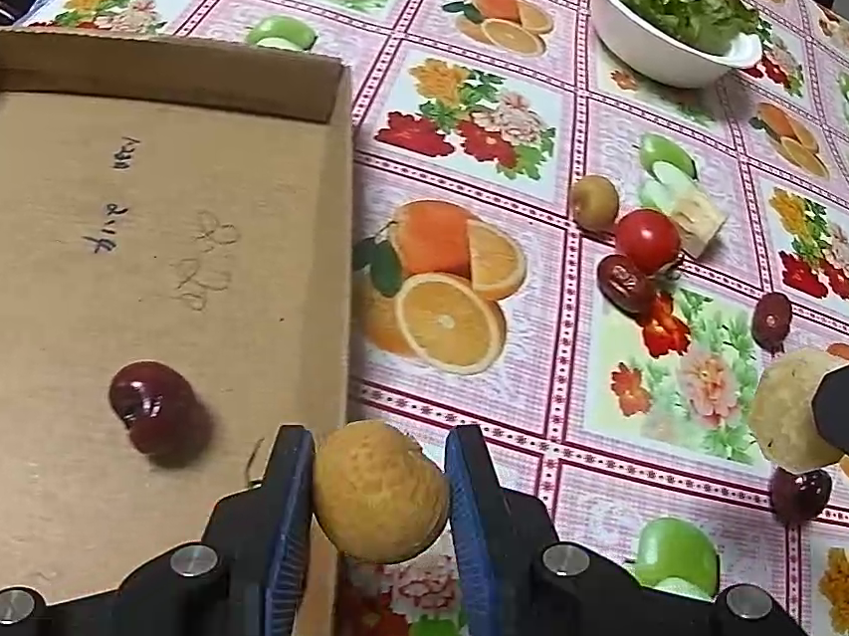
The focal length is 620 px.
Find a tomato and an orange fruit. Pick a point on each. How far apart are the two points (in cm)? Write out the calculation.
Tomato: pixel (643, 232), depth: about 26.3 cm
Orange fruit: pixel (455, 330), depth: about 24.3 cm
Offset in the image plane: about 10.1 cm
Depth offset = 26.3 - 24.3 = 2.0 cm
Distance = sqrt(offset in the image plane^2 + depth offset^2) = sqrt(10.1^2 + 2.0^2) = 10.3 cm
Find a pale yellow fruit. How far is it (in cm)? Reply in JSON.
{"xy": [377, 488], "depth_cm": 10.5}
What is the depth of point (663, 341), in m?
0.257
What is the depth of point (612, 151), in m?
0.332
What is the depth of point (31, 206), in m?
0.236
